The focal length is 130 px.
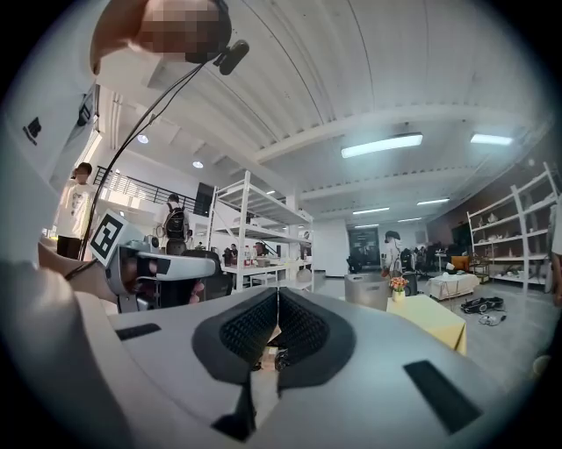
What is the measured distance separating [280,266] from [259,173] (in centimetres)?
192.1

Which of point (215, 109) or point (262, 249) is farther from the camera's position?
point (262, 249)

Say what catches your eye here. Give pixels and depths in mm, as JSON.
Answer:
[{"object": "basket", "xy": [366, 291], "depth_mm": 680}]

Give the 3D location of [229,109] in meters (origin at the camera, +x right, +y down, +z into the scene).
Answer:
(-0.682, -1.617, 1.444)

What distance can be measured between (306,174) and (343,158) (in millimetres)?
935

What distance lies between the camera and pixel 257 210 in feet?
7.126

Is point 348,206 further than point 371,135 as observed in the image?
Yes

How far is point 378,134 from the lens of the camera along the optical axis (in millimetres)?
1620

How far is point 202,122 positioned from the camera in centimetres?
145.2

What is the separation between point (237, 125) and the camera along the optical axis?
1.741m

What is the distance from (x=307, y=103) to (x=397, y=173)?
2.784 meters

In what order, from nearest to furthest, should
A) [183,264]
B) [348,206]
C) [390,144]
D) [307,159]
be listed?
[183,264], [390,144], [307,159], [348,206]

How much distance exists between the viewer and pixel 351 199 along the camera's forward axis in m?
4.221

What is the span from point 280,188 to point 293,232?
3.839ft

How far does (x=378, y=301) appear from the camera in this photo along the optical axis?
0.649 metres

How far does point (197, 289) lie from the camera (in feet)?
0.530

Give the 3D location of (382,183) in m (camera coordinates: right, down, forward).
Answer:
(2.621, -1.032, 2.767)

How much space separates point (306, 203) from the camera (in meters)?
4.345
